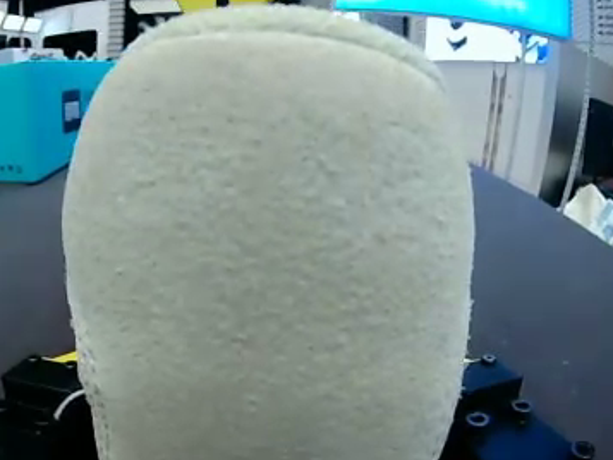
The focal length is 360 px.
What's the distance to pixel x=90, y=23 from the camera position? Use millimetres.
The depth is 4698 millimetres.
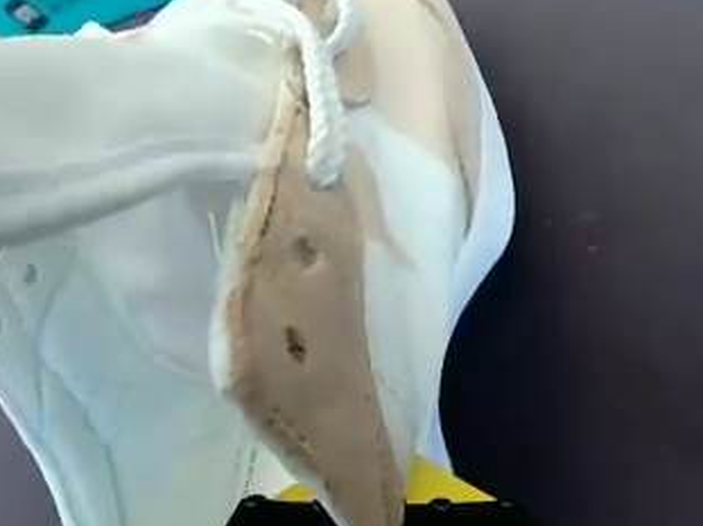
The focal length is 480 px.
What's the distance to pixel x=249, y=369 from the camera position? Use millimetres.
The depth is 69 millimetres.
